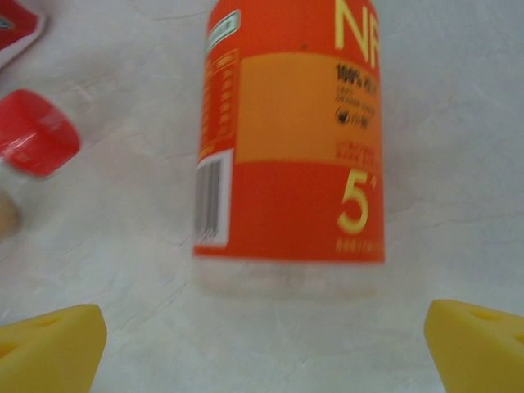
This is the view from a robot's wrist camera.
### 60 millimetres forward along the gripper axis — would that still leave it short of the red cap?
No.

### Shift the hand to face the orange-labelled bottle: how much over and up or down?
7 millimetres right / 49 millimetres up.

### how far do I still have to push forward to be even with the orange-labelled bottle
About 7 millimetres.

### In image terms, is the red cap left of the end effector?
Yes.

